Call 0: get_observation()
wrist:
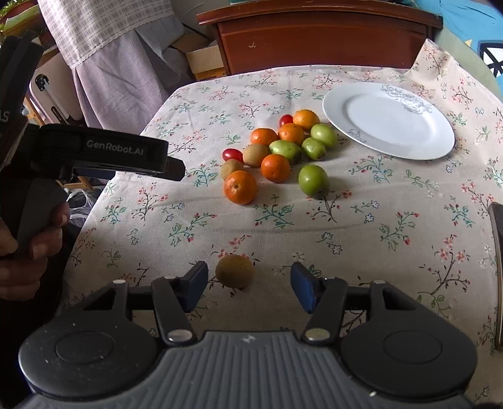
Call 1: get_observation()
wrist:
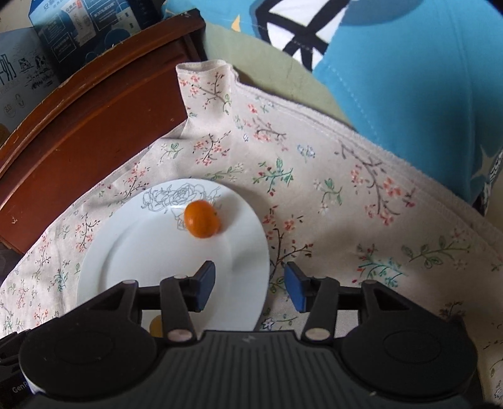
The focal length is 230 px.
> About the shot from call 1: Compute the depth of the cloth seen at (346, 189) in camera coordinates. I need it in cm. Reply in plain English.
Along the camera's viewing axis, the cloth seen at (346, 189) is 14.7cm out.
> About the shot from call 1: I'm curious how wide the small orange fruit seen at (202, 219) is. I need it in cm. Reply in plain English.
A grasp on the small orange fruit seen at (202, 219) requires a jaw opening of about 3.0cm.
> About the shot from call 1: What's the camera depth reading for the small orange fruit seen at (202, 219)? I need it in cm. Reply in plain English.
Relative to the camera, the small orange fruit seen at (202, 219) sits at a depth of 18.3cm.
